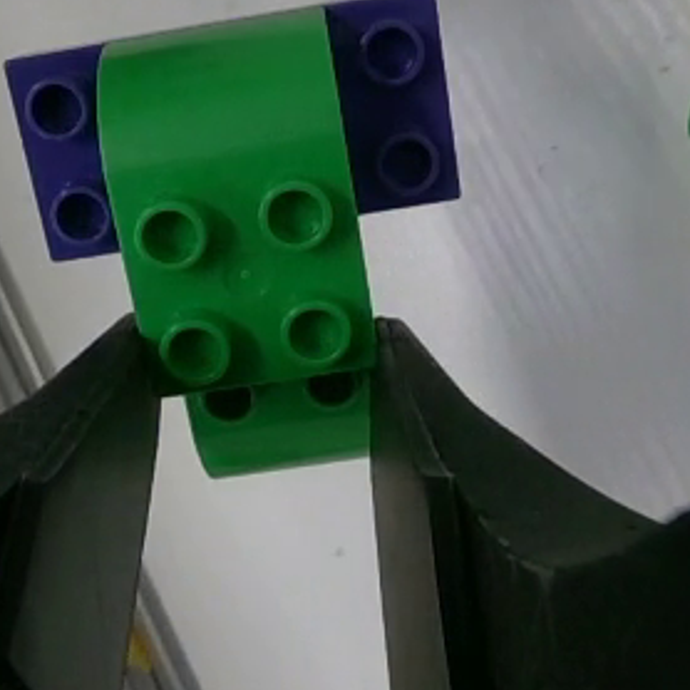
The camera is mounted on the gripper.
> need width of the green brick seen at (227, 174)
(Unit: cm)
3.0 centimetres
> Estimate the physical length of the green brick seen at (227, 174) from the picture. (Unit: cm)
4.9 centimetres
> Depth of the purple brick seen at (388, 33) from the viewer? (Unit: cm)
13.7 centimetres
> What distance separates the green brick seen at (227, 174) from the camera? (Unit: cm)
12.4 centimetres
